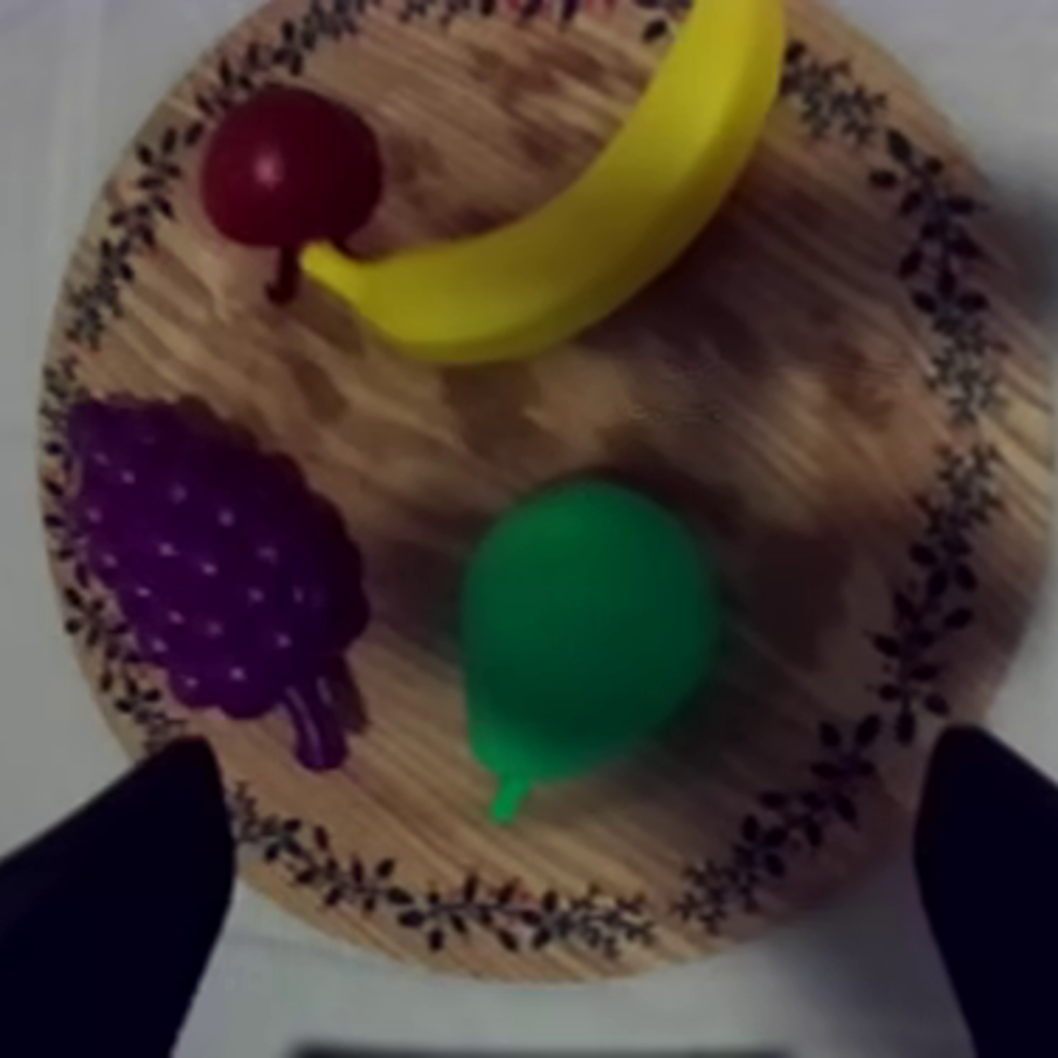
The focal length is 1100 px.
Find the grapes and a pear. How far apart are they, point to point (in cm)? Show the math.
Grapes: at (204, 564), depth ≈ 26.9 cm
Pear: at (589, 626), depth ≈ 24.4 cm
Offset in the image plane ≈ 10.1 cm
Depth offset = 26.9 - 24.4 = 2.5 cm
Straight-line distance = sqrt(offset in the image plane^2 + depth offset^2) = sqrt(10.1^2 + 2.5^2) = 10.4 cm
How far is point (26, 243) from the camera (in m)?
0.334
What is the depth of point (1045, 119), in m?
0.257
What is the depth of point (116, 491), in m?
0.279
